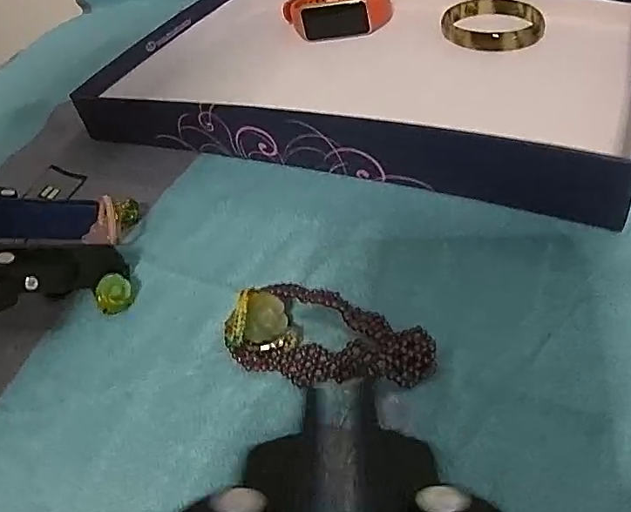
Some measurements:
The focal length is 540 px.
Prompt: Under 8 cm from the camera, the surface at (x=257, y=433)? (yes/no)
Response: No

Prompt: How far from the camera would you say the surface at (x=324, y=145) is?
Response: 21.3 cm

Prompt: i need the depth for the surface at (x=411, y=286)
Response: 17.4 cm

